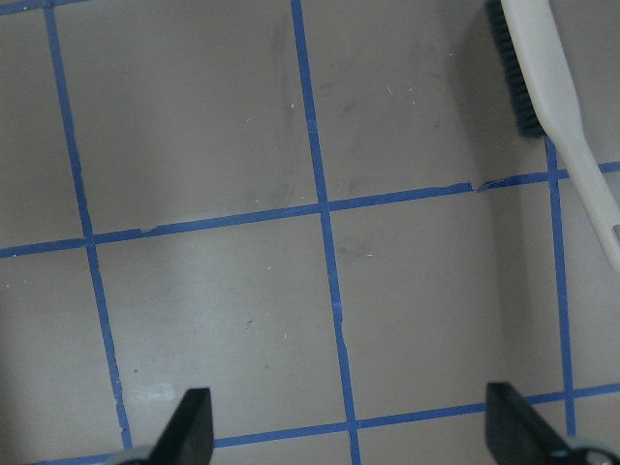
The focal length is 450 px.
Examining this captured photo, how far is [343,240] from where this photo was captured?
1.541 ft

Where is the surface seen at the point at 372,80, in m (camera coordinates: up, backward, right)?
(0.152, -0.452, 0.061)

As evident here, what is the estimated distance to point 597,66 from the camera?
45.2 centimetres

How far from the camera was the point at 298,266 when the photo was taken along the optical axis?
47.2 cm

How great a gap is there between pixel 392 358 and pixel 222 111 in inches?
12.36

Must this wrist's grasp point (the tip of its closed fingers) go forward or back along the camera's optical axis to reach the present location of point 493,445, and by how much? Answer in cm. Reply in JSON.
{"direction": "back", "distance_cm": 2.1}

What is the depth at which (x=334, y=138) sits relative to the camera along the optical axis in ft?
1.503

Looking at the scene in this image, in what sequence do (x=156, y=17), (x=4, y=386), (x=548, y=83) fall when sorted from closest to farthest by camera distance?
(x=548, y=83) → (x=156, y=17) → (x=4, y=386)

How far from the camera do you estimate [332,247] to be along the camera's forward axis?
47.0 cm

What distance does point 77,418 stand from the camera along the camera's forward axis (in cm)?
48.8

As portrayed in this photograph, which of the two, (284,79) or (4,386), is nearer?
(284,79)

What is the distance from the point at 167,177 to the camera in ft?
1.511

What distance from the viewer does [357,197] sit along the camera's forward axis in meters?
0.465

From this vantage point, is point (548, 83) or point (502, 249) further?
point (502, 249)

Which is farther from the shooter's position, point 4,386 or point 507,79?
point 4,386

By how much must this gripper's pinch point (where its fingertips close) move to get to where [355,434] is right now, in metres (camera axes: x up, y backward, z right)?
(-0.164, -0.333, 0.035)

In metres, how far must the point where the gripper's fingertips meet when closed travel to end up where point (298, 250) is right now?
0.314

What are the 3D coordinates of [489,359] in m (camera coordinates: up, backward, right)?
(-0.137, -0.485, 0.191)

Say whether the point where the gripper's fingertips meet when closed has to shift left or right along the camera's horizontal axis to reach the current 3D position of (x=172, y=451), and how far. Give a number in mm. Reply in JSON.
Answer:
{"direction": "left", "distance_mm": 46}

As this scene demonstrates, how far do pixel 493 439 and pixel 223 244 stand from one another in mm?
365

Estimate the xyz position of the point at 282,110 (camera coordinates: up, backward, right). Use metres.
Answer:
(0.123, -0.455, -0.030)

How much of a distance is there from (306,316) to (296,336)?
2.5cm

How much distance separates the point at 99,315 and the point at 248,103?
0.271 meters

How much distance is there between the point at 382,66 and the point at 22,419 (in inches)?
21.11

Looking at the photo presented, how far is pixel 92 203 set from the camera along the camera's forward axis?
0.462 metres

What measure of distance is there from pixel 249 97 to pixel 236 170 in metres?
0.074

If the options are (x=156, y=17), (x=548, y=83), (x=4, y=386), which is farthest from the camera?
(x=4, y=386)
